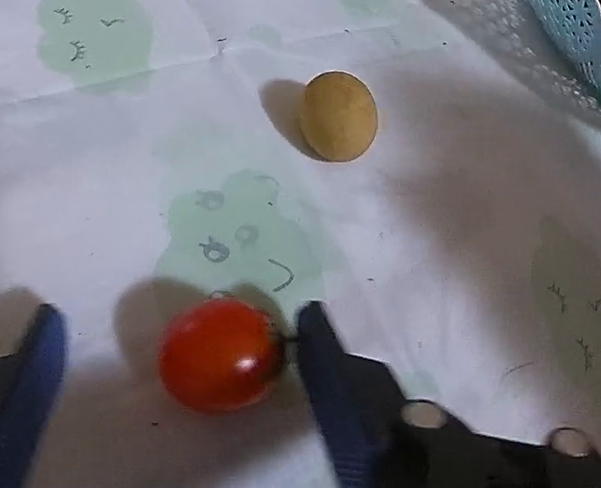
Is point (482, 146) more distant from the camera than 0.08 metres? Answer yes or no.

yes

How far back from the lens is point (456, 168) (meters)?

approximately 0.181 metres

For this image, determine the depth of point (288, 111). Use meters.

approximately 0.173 metres

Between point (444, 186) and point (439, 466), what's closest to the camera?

point (439, 466)

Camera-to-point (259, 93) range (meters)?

approximately 0.174 metres

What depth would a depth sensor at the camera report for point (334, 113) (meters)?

approximately 0.154 metres

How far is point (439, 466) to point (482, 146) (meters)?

approximately 0.143 metres

